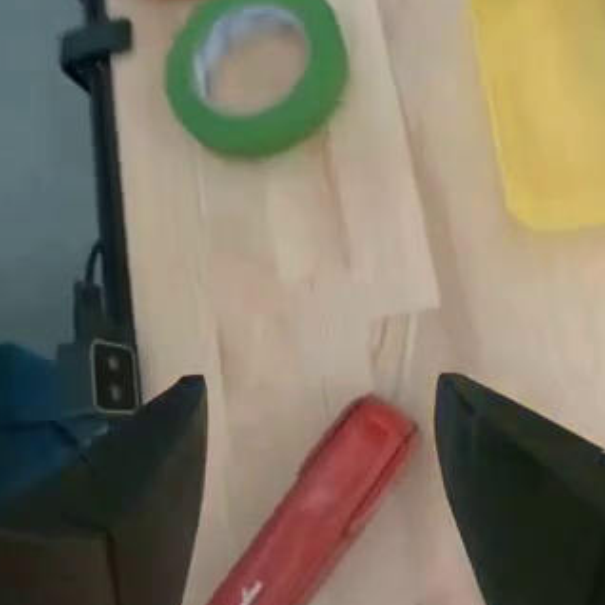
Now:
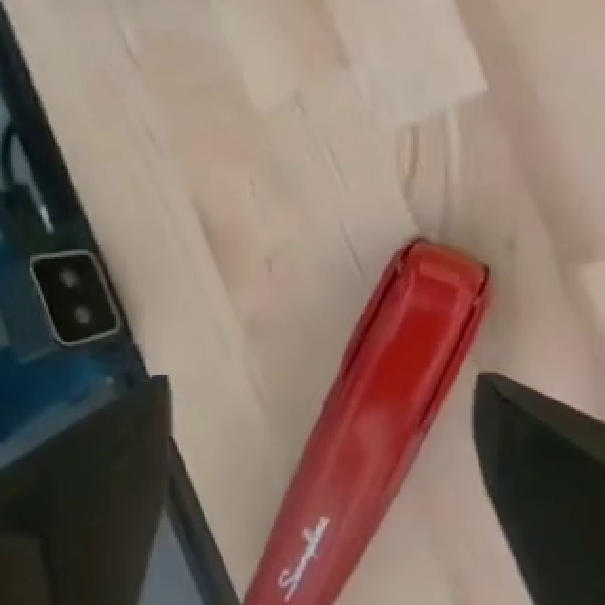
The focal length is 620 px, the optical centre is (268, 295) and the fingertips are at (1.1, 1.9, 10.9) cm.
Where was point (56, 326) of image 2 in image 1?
[96, 394]
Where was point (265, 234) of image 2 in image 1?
[264, 367]
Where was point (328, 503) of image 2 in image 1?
[266, 572]
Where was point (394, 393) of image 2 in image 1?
[334, 497]
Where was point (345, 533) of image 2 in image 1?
[273, 599]
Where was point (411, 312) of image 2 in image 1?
[356, 442]
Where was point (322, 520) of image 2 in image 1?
[258, 584]
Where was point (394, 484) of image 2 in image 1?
[319, 572]
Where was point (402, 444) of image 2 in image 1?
[334, 537]
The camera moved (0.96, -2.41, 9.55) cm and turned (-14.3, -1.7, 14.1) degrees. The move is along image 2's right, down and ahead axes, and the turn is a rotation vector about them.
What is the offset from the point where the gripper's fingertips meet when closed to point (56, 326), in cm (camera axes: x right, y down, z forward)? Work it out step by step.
In image 1: (96, 394)
Lens distortion: small
Corrected for the turn = (96, 394) rotated by (14.3, 1.7, -14.1) degrees = (128, 275)
Shift in x = 128 - 56 = 72 px
Pixels from centre = 128 - 268 = -140 px
Depth = (focal length · move right - pixels from centre · move ahead) / shift = (620 · 0.96 - (-140) · 9.55) / 72 = (595.2 - (-1337)) / 72 = 1932.2 / 72 = 26.8 cm
Right of the camera = (x - centre x) · depth / focal length = (56 - 268) · 26.8 / 620 = -9.2 cm
Down from the camera = (y - centre y) · depth / focal length = (326 - 295) · 26.8 / 620 = 1.3 cm
From the fingertips = (right, down, depth) - fingertips = (-9.2, 1.3, 26.8) - (1.1, 1.9, 10.9) = (-10.3, -0.6, 15.9) cm
Between the fingers? no
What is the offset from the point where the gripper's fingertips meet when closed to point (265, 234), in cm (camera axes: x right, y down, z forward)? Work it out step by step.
In image 1: (264, 367)
Lens distortion: small
Corrected for the turn = (264, 367) rotated by (14.3, 1.7, -14.1) degrees = (281, 210)
Shift in y = 210 - 234 = -24 px
Pixels from centre = 210 - 295 = -85 px
Depth = (focal length · move down - pixels from centre · move ahead) / shift = (620 · (-2.41) - (-85) · 9.55) / (-24) = (-1494.2 - (-811.75)) / (-24) = -682.45 / (-24) = 28.4 cm
Right of the camera = (x - centre x) · depth / focal length = (265 - 268) · 28.4 / 620 = -0.1 cm
Down from the camera = (y - centre y) · depth / focal length = (234 - 295) · 28.4 / 620 = -2.8 cm
From the fingertips = (right, down, depth) - fingertips = (-0.1, -2.8, 28.4) - (1.1, 1.9, 10.9) = (-1.2, -4.7, 17.5) cm
Between the fingers? no
